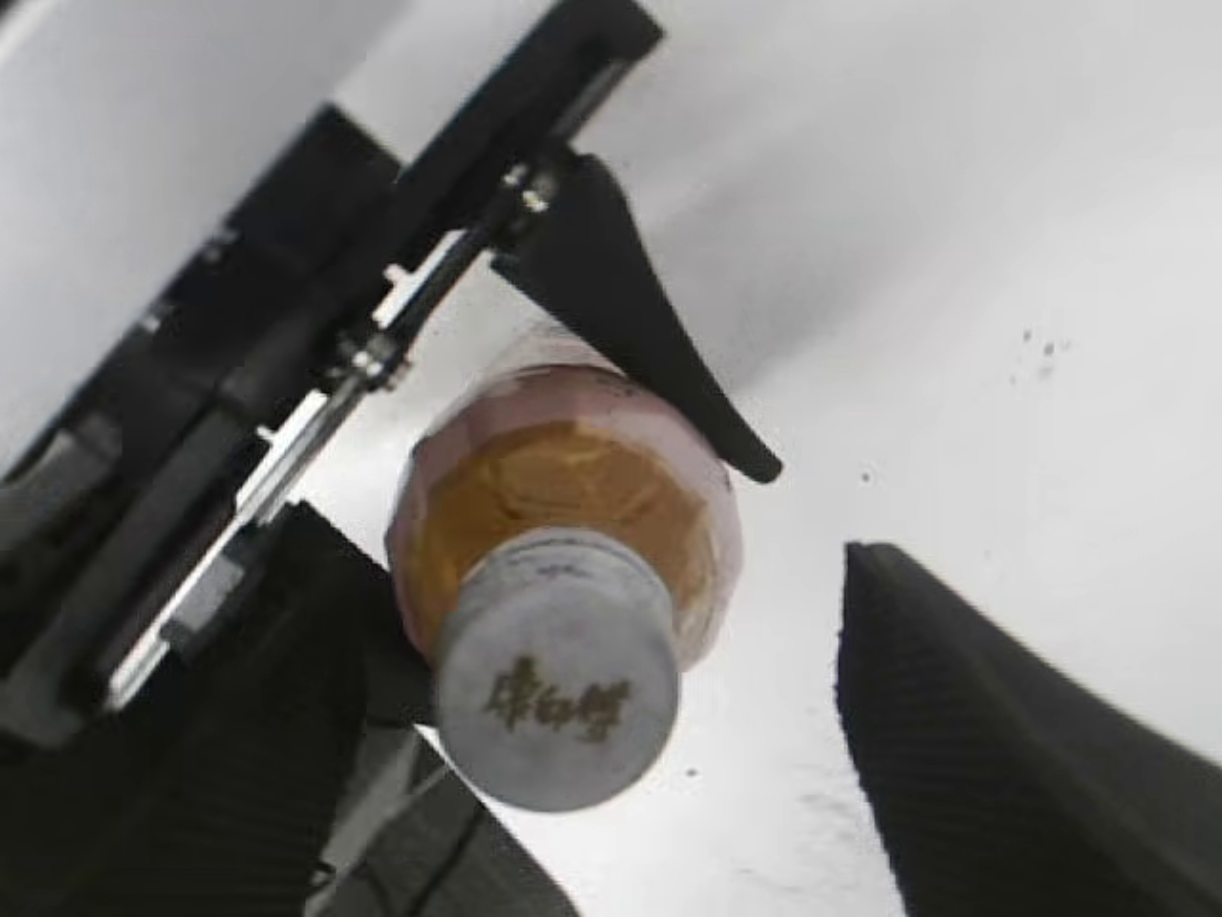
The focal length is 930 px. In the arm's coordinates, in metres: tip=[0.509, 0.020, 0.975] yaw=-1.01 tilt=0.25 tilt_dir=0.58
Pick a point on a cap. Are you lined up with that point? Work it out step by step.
Cap: pixel (556, 698)
Spot straight below the gripper: (606, 619)
Error right in the picture ≈ -0.006 m
Error up in the picture ≈ -0.004 m
Picture right, in the arm's axes = (cos(yaw), sin(yaw)) = (cos(-1.01), sin(-1.01)) = (0.532, -0.847)
Picture up, in the arm's axes = (-sin(yaw), cos(yaw)) = (0.847, 0.532)
Move = error right × picture right + error up × picture up = -0.006 × (0.532, -0.847) + (-0.004) × (0.847, 0.532) = (-0.007, 0.003) m
Target = tip + move = (0.509, 0.020) + (-0.007, 0.003) = (0.502, 0.023) m
Length of the move = √((-0.007)² + 0.003²) = 0.008 m
Lined up (within 0.02 m)? 0.008 < 0.02, so yes
